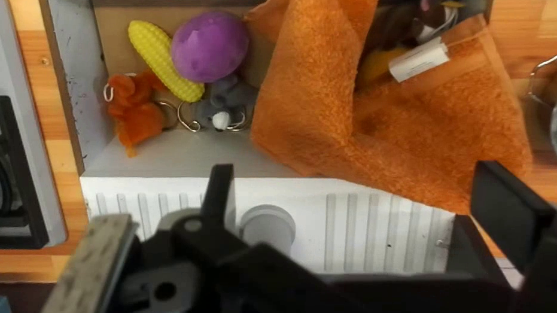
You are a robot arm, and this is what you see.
Q: How long would a straight line from pixel (104, 71) to pixel (491, 216) be (millimeters)?
A: about 391 millimeters
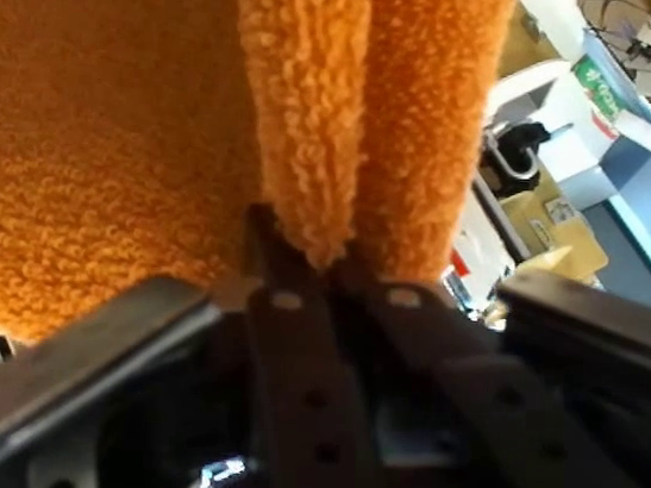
Q: How long would a straight line from pixel (100, 436) to pixel (640, 281) be (millimeters)?
A: about 5156 millimeters
